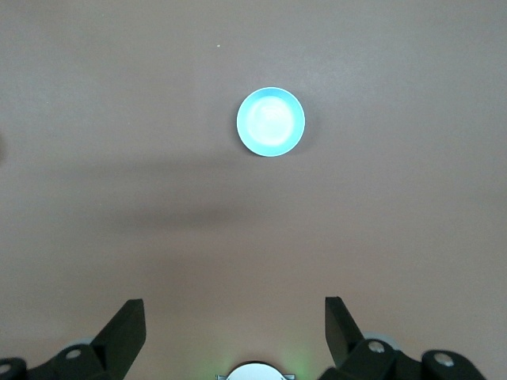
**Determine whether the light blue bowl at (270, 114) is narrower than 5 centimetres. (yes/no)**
no

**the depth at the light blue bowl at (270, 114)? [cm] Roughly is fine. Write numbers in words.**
fifty-seven centimetres

